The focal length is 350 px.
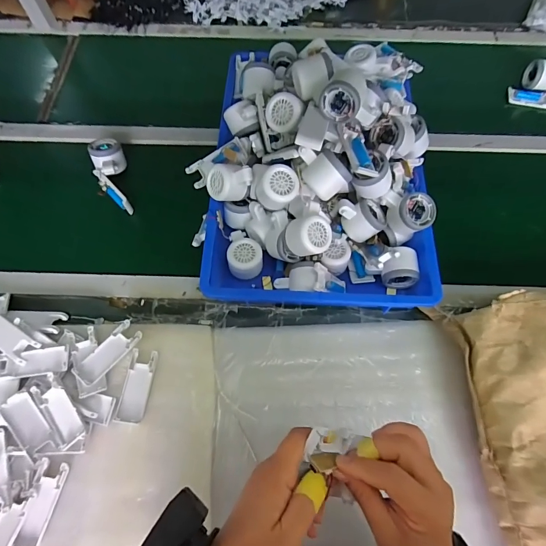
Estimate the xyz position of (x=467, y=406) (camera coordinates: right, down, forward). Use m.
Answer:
(0.277, 0.190, 0.503)

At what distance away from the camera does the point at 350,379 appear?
547 mm

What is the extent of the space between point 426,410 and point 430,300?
0.536 feet

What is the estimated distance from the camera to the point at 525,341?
487mm

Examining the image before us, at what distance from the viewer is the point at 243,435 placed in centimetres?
51.2

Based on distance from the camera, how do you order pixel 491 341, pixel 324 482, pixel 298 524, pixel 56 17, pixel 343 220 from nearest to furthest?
pixel 298 524, pixel 324 482, pixel 491 341, pixel 343 220, pixel 56 17

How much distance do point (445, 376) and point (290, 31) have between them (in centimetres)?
85.8

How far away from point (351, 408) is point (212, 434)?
8.23 inches

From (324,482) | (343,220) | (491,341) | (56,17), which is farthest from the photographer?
(56,17)

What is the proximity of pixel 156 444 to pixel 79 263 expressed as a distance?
1.368 feet

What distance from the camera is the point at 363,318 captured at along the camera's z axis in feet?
1.922

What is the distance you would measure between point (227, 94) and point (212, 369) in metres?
0.530

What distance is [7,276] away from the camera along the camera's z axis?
61.7 cm

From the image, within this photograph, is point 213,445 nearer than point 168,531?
No

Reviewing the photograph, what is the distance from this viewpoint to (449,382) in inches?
20.68

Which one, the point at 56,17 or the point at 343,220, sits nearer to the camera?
the point at 343,220

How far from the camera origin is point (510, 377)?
0.472 m

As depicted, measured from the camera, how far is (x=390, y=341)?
564 millimetres

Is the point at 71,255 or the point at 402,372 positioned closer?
the point at 402,372

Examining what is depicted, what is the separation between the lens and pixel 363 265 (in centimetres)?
60.2

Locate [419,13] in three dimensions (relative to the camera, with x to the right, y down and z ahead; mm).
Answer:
(426, -754, 1028)

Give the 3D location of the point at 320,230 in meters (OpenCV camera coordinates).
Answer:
(0.070, -0.063, 0.519)

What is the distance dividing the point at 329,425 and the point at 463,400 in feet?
0.645
